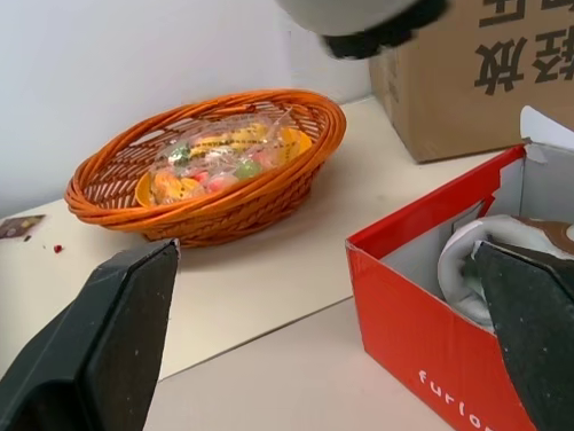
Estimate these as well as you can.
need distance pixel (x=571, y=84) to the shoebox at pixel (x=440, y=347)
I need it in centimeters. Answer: 34.6
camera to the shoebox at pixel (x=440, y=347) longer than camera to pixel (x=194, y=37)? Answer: no
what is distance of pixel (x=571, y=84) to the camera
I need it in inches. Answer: 16.5
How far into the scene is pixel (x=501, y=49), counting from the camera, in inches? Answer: 16.0
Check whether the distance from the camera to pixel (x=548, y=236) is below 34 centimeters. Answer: yes
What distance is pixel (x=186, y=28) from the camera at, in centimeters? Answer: 56.2
